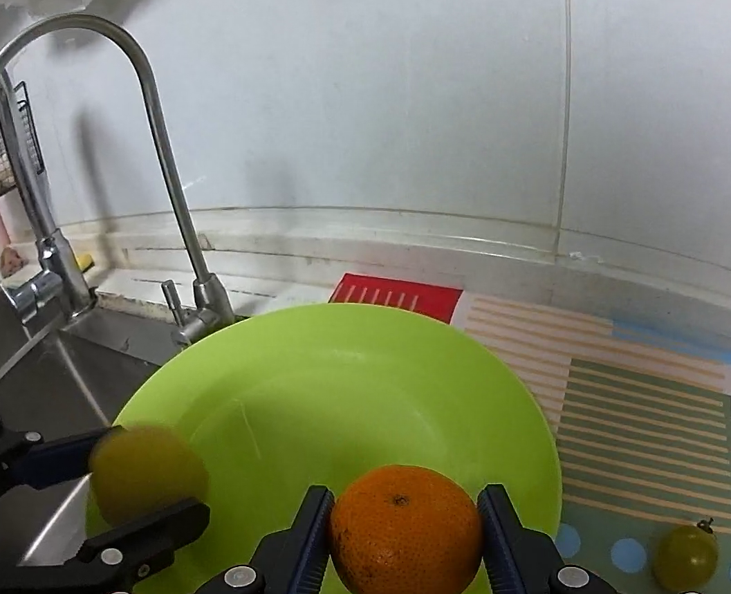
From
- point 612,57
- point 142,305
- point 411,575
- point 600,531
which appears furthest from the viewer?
point 142,305

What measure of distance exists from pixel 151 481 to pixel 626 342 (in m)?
0.257

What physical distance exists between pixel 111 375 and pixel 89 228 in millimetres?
295

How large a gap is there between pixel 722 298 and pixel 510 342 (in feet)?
0.481

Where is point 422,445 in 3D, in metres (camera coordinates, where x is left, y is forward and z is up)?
(-0.025, 0.184, -0.067)

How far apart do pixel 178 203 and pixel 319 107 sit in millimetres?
115

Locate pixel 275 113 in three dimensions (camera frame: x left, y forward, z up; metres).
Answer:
(0.069, 0.297, 0.141)

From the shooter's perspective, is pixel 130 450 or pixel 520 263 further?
pixel 520 263

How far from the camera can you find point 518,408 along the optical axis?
180mm

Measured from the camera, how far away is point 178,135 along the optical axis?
0.350 m

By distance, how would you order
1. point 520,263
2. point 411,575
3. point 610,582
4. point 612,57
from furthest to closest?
point 520,263 → point 612,57 → point 610,582 → point 411,575

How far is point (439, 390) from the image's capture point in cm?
20.5

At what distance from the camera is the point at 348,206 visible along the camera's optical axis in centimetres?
31.4

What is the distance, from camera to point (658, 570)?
0.352 feet

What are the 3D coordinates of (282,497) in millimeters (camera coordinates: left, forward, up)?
(38, 170, -86)

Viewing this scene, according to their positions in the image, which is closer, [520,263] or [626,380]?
[626,380]

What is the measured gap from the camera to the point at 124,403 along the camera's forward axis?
285 mm

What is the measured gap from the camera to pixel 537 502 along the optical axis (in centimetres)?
13.9

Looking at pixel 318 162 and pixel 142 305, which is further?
pixel 142 305

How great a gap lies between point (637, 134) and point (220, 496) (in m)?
0.288

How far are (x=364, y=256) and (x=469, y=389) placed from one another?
143mm

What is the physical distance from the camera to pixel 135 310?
392 mm

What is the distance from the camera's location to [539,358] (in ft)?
0.744
